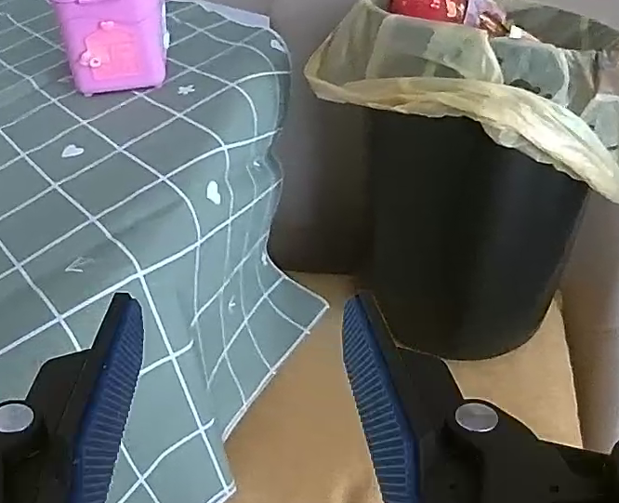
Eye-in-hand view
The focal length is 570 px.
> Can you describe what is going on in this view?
A two-fingered gripper is pointing at a space between a cloth-covered table and a trash bin. The cloth is grey-green with white grid lines and small hearts, and a pink plastic item sits on it. The bin is black and has some colourful wrappers or packaging at the top.
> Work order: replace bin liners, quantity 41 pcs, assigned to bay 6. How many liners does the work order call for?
41 pcs
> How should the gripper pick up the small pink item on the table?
Grip it gently by its sides and lift it straight up so the plastic isn't squeezed too hard.
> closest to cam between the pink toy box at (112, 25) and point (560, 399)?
pink toy box at (112, 25)
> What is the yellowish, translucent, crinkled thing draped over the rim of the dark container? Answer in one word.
Liner
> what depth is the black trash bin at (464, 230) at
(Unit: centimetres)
39.8
